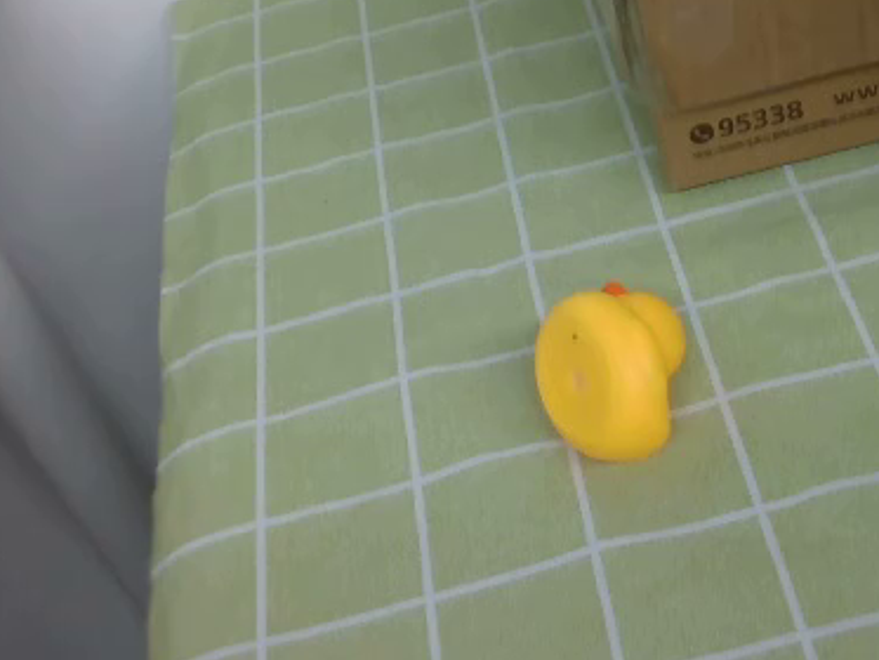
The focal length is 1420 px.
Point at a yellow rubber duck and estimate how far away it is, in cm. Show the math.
Location: (611, 342)
Endpoints: (590, 455), (621, 288)
Apparent size = sqrt((621 - 590)^2 + (455 - 288)^2) = 170 px
Physical size ≈ 5.0 cm
Depth = focal length * physical size / apparent size = 1420 * 5.0 / 170 = 41.8 cm
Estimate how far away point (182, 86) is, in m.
0.618
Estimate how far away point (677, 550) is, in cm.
39.7
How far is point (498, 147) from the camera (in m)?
0.544
